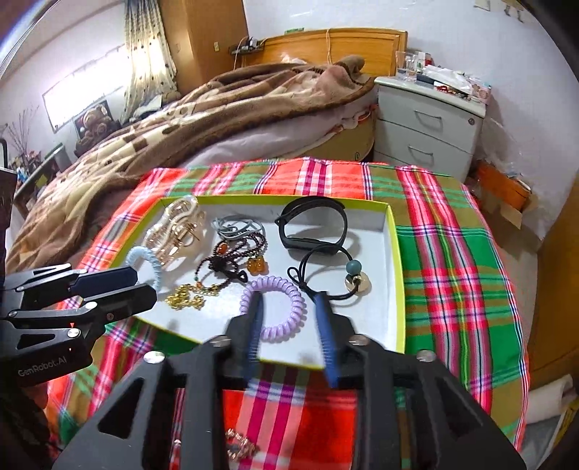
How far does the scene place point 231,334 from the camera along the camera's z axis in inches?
3.27

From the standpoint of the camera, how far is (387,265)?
182 mm

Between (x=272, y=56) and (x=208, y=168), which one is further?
(x=272, y=56)

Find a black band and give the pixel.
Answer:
(313,228)

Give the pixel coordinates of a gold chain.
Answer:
(185, 298)

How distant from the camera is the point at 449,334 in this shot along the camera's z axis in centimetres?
13.3

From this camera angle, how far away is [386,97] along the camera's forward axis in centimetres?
59.7

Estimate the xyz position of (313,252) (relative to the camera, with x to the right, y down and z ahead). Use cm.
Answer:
(2.4, 0.9, 20.5)

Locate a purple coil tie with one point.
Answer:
(275, 307)

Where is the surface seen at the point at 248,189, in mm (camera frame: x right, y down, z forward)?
(-50, -66, 270)

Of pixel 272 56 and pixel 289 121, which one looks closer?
pixel 289 121

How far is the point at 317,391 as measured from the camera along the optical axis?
128mm

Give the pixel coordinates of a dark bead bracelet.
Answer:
(232, 257)

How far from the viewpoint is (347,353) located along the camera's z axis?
0.074 metres

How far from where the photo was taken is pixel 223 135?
486 millimetres

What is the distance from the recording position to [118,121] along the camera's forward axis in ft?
4.800

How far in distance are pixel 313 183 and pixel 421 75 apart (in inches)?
30.94

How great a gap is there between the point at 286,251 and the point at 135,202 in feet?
0.943

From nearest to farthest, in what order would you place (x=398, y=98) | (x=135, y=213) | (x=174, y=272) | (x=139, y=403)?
(x=139, y=403), (x=174, y=272), (x=135, y=213), (x=398, y=98)

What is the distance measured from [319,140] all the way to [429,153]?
0.391 m

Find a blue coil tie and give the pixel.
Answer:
(148, 257)

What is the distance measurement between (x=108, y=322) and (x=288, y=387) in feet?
0.407
